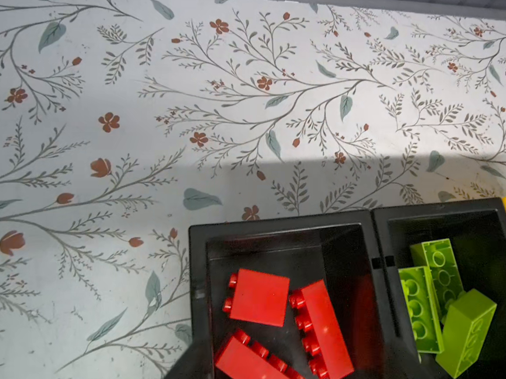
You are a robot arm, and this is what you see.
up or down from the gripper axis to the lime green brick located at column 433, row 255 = down
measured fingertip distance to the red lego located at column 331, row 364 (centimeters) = 13.5
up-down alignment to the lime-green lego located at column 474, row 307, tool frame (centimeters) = down 9.1
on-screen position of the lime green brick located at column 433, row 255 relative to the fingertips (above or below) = above
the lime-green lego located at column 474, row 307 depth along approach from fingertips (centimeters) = 10.1
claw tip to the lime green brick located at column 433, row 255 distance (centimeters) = 21.5
